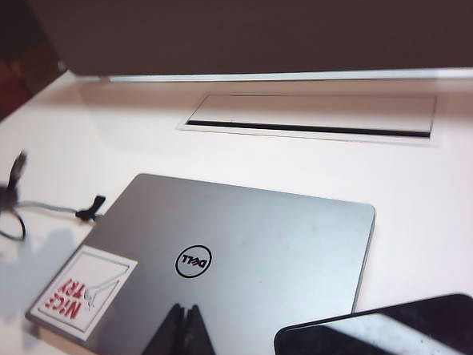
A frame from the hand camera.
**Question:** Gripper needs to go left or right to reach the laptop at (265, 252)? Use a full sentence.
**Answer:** With the gripper as reference, the laptop at (265, 252) sits to the right.

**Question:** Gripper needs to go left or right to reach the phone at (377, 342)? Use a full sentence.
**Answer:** With the gripper as reference, the phone at (377, 342) sits to the right.

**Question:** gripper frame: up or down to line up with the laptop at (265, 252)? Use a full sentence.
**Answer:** For pointing at the laptop at (265, 252), the required vertical shift in the gripper's frame is down.

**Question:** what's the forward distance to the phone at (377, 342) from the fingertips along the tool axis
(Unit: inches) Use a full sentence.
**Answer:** In the gripper's forward direction, the gap from the tips to the phone at (377, 342) measures 4.4 in.

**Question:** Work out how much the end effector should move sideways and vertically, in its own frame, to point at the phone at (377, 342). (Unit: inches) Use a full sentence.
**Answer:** In the tool frame, pointing the fingers straight at the phone at (377, 342) calls for a shift of 4.9 in right and 6.6 in down.

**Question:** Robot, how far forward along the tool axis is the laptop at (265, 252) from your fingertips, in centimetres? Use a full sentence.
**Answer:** Counting only the direction the gripper points, the laptop at (265, 252) is ahead of the jaw tips by 21.5 cm.

